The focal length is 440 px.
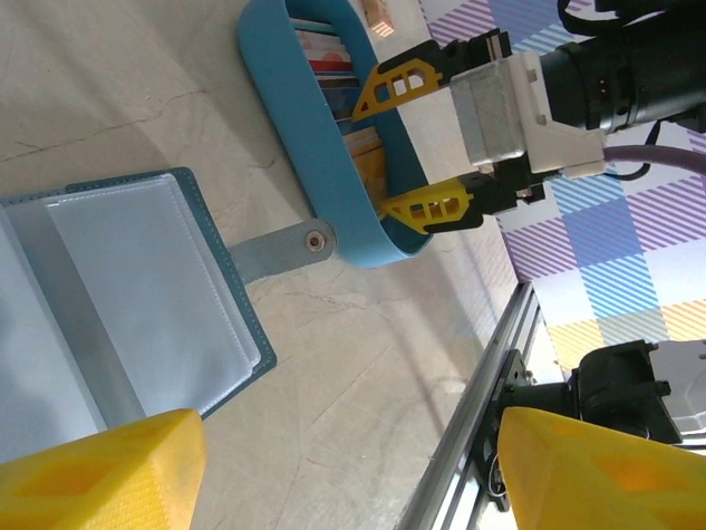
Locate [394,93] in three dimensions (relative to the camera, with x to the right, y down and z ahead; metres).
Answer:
(0.025, -0.104, 0.266)

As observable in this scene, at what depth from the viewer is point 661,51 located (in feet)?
0.762

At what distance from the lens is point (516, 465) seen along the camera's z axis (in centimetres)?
8.5

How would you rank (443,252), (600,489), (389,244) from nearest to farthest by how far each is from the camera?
(600,489) → (389,244) → (443,252)

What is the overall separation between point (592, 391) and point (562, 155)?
0.914 ft

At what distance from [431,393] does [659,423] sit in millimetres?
190

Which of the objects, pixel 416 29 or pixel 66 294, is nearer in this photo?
pixel 66 294

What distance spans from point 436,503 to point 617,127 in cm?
27.7

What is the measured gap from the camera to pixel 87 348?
0.470 ft

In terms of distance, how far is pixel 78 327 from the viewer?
0.143 metres

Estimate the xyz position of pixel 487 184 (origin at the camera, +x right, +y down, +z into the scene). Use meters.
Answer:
(0.081, -0.048, 0.262)

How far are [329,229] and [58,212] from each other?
0.110 metres

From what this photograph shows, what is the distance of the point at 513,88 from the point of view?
186 millimetres

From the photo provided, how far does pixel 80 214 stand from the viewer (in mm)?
152

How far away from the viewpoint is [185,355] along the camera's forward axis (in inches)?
6.80

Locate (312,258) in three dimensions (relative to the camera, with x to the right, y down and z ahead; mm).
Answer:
(-19, -3, 213)

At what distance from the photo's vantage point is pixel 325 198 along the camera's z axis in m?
0.264

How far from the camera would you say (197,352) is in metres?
0.177

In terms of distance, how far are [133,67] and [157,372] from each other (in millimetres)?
139

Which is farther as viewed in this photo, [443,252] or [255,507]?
[443,252]

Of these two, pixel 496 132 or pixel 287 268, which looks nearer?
pixel 496 132

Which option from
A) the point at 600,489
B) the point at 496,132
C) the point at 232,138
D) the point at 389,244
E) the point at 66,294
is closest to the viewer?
the point at 600,489

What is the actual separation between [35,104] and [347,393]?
20.8cm
